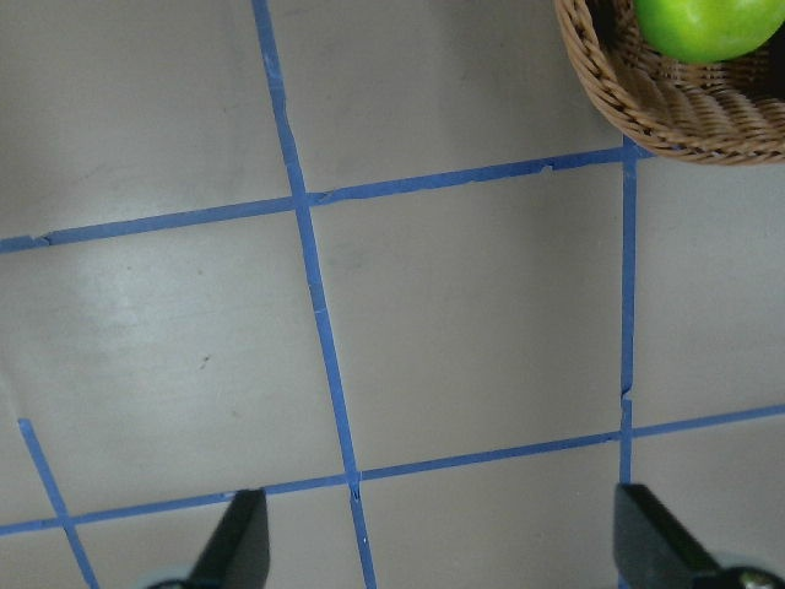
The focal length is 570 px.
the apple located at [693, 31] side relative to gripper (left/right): Right
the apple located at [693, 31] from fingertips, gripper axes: Right: 15.7 cm; up: 18.8 cm; forward: 18.4 cm
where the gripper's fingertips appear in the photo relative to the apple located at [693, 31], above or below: Below
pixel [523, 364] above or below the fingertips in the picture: Above
